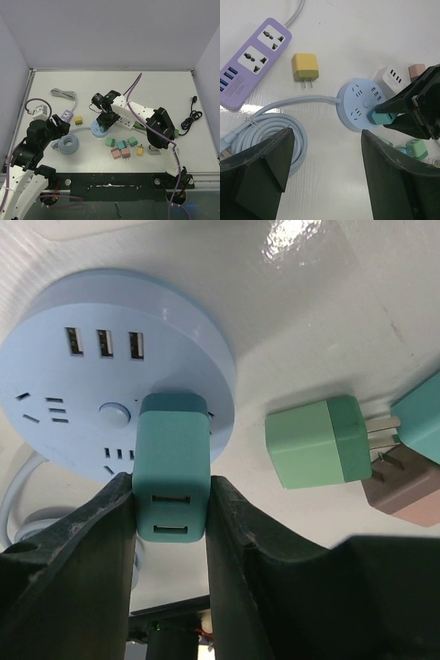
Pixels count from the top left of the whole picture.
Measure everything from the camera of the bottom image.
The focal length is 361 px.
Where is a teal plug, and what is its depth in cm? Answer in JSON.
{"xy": [172, 468], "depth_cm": 12.0}
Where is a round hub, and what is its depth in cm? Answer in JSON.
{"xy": [107, 367], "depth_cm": 14.1}
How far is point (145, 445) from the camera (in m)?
0.126
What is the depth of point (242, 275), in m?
0.139
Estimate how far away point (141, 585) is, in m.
0.371
